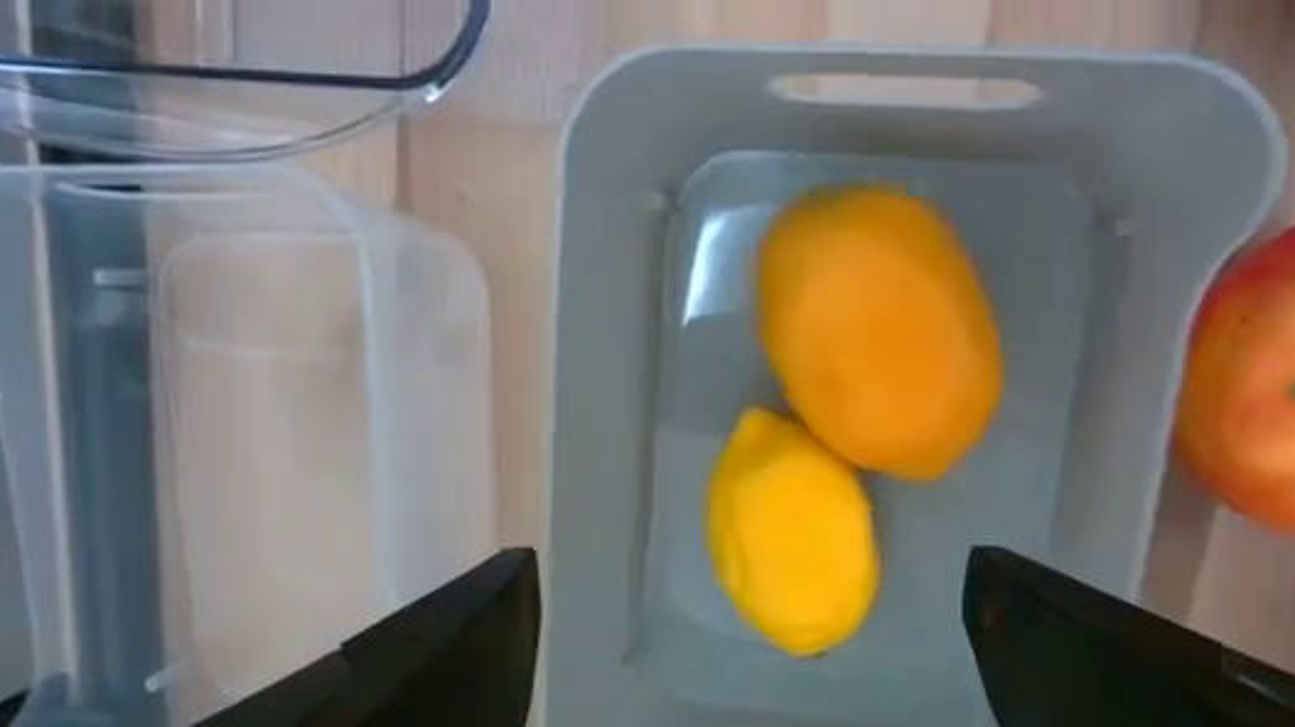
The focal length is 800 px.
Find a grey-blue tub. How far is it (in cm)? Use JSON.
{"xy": [620, 369], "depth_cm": 22.0}
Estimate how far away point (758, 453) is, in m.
0.213
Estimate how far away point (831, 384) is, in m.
0.193
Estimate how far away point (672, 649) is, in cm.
26.6
